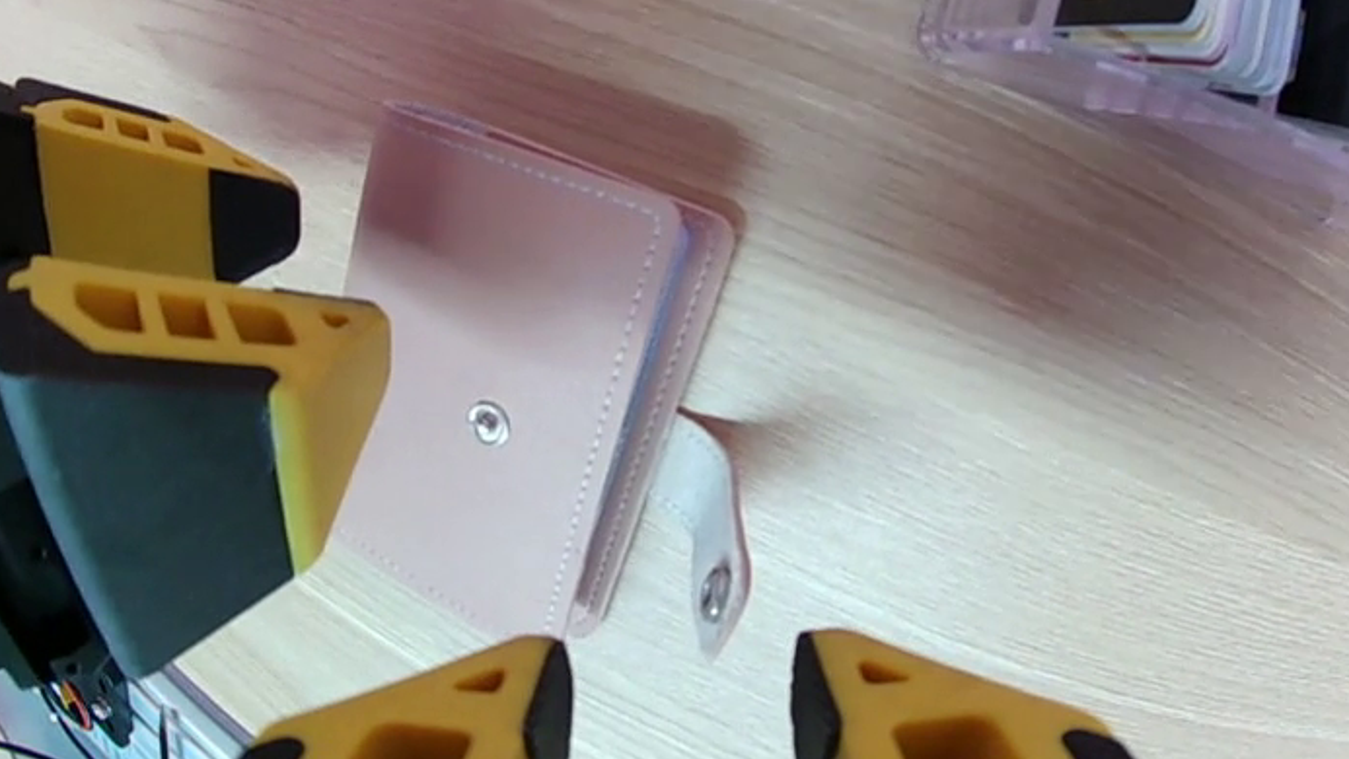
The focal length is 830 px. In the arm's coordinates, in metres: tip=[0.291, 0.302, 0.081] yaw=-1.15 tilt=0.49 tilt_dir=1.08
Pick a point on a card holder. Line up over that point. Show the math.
Card holder: at (549, 289)
Spot straight below the gripper: (796, 468)
Offset right in the image ≈ -0.046 m
Offset up in the image ≈ 0.037 m
Image right, in the arm's axes = (cos(yaw), sin(yaw)) = (cos(-1.15), sin(-1.15)) = (0.408, -0.913)
Image up, in the arm's axes = (-sin(yaw), cos(yaw)) = (0.913, 0.408)
Move = offset right × image right + offset up × image up = -0.046 × (0.408, -0.913) + 0.037 × (0.913, 0.408) = (0.015, 0.057) m
New position = tip + move = (0.291, 0.302) + (0.015, 0.057) = (0.306, 0.359) m
Distance to move = √(0.015² + 0.057²) = 0.059 m
Lined up before moving (within 0.02 m)? 0.059 ≥ 0.02, so no
